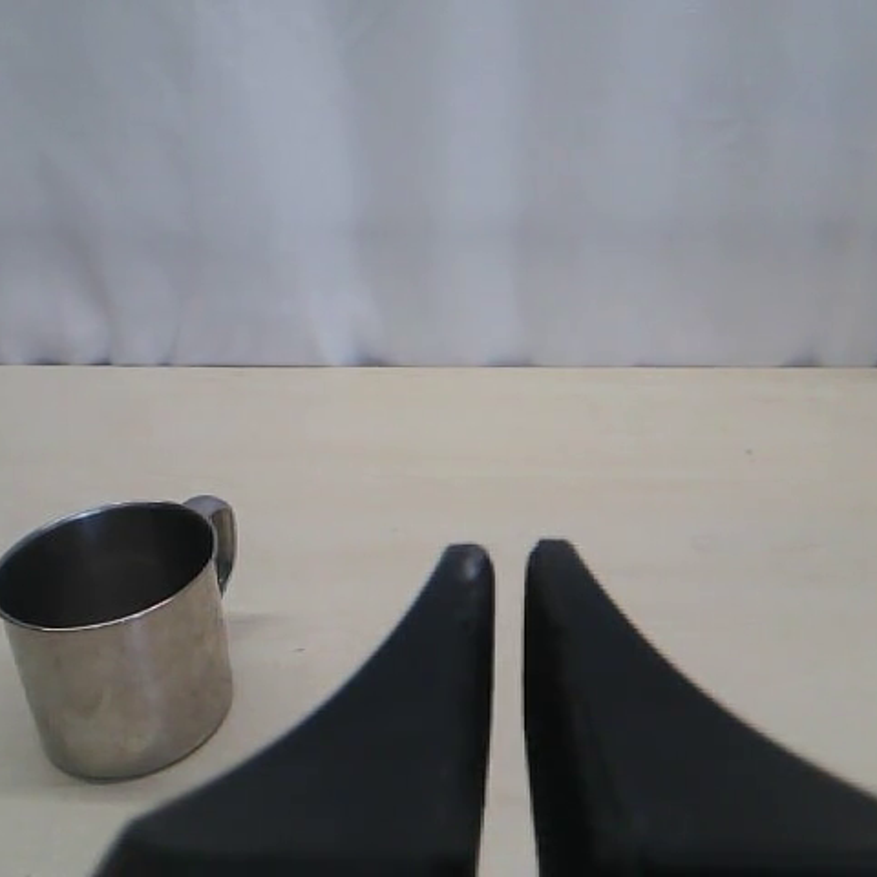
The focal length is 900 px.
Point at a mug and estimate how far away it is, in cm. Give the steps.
Pixel: (105, 598)
Endpoints: (106, 506), (130, 775)
Span in pixels = √((130 - 106)² + (775 - 506)²) = 270 px
Real span ≈ 11.0 cm
Distance from the camera = focal length × real span / span in pixels = 900 × 11.0 / 270 = 36.7 cm
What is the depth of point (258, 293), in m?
0.69
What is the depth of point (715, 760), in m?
0.07
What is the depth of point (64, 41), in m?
0.61
